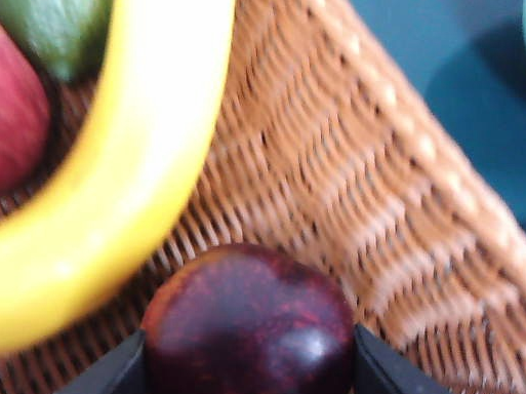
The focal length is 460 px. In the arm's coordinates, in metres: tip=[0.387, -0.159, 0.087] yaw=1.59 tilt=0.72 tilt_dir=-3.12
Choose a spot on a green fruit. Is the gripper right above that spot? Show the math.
Green fruit: pixel (61, 17)
Where the gripper would land: (255, 341)
Gap right in the image ≈ -0.065 m
Gap up in the image ≈ 0.108 m
Image right, in the arm's axes = (cos(yaw), sin(yaw)) = (cos(1.59), sin(1.59)) = (-0.019, 1.000)
Image up, in the arm's axes = (-sin(yaw), cos(yaw)) = (-1.000, -0.019)
Move = gap right × image right + gap up × image up = -0.065 × (-0.019, 1.000) + 0.108 × (-1.000, -0.019) = (-0.107, -0.067) m
Target = tip + move = (0.387, -0.159) + (-0.107, -0.067) = (0.280, -0.226) m
Length of the move = √((-0.107)² + (-0.067)²) = 0.126 m
Lined up (within 0.02 m)? 0.126 ≥ 0.02, so no
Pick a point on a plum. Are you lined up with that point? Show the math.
Plum: pixel (249, 353)
Where the gripper would land: (255, 341)
Gap right in the image ≈ -0.001 m
Gap up in the image ≈ -0.006 m
Image right, in the arm's axes = (cos(yaw), sin(yaw)) = (cos(1.59), sin(1.59)) = (-0.019, 1.000)
Image up, in the arm's axes = (-sin(yaw), cos(yaw)) = (-1.000, -0.019)
Move = gap right × image right + gap up × image up = -0.001 × (-0.019, 1.000) + (-0.006) × (-1.000, -0.019) = (0.006, -0.001) m
Target = tip + move = (0.387, -0.159) + (0.006, -0.001) = (0.393, -0.160) m
Length of the move = √(0.006² + (-0.001)²) = 0.006 m
Lined up (within 0.02 m)? 0.006 < 0.02, so yes
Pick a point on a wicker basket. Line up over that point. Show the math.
Wicker basket: pixel (408, 240)
Where the gripper would land: (255, 341)
Gap right in the image ≈ 0.050 m
Gap up in the image ≈ 0.033 m
Image right, in the arm's axes = (cos(yaw), sin(yaw)) = (cos(1.59), sin(1.59)) = (-0.019, 1.000)
Image up, in the arm's axes = (-sin(yaw), cos(yaw)) = (-1.000, -0.019)
Move = gap right × image right + gap up × image up = 0.050 × (-0.019, 1.000) + 0.033 × (-1.000, -0.019) = (-0.034, 0.049) m
Target = tip + move = (0.387, -0.159) + (-0.034, 0.049) = (0.353, -0.110) m
Length of the move = √((-0.034)² + 0.049²) = 0.060 m
Already lined up (within 0.02 m)? 0.060 ≥ 0.02, so no
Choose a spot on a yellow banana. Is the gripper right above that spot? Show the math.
Yellow banana: pixel (122, 188)
Where the gripper would land: (255, 341)
Gap right in the image ≈ -0.040 m
Gap up in the image ≈ 0.046 m
Image right, in the arm's axes = (cos(yaw), sin(yaw)) = (cos(1.59), sin(1.59)) = (-0.019, 1.000)
Image up, in the arm's axes = (-sin(yaw), cos(yaw)) = (-1.000, -0.019)
Move = gap right × image right + gap up × image up = -0.040 × (-0.019, 1.000) + 0.046 × (-1.000, -0.019) = (-0.045, -0.041) m
Target = tip + move = (0.387, -0.159) + (-0.045, -0.041) = (0.342, -0.200) m
Length of the move = √((-0.045)² + (-0.041)²) = 0.061 m
Lined up (within 0.02 m)? 0.061 ≥ 0.02, so no
